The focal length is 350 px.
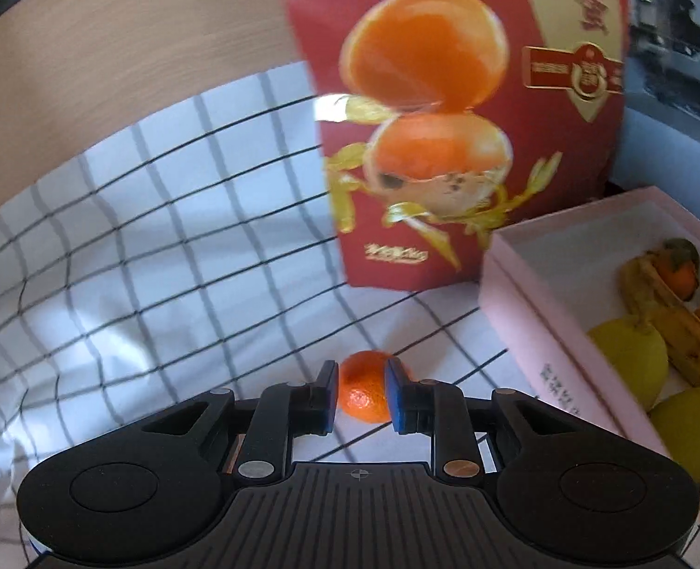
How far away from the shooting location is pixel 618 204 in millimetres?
205

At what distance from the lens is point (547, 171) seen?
192 mm

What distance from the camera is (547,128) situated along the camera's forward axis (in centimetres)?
17.4

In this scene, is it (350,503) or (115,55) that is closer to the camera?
(350,503)

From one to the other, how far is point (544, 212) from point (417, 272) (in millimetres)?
102

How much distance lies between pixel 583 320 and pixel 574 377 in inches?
3.39

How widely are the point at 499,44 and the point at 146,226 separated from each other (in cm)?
26.0

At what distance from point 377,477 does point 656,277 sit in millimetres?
253

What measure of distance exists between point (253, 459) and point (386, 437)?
134 mm

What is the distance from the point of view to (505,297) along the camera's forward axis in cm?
19.5

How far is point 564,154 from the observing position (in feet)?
0.615

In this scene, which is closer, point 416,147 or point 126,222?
point 416,147

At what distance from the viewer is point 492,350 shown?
0.210m

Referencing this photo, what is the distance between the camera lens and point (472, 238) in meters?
0.218

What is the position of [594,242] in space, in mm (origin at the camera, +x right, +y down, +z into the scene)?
(184, -32, 216)

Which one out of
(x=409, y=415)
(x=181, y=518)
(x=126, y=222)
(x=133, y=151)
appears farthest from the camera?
(x=126, y=222)

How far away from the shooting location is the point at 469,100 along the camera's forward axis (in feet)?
0.527

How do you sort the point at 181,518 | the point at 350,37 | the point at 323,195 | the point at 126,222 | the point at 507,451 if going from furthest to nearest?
the point at 323,195 > the point at 126,222 > the point at 350,37 > the point at 507,451 > the point at 181,518

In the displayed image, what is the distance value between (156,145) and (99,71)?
0.072 metres

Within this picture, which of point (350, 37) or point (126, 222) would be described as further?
point (126, 222)

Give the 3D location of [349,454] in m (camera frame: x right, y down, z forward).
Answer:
(-0.001, 0.094, 0.178)

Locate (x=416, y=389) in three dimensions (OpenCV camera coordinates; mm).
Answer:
(20, 32, 102)

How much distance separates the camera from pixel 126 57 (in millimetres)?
155
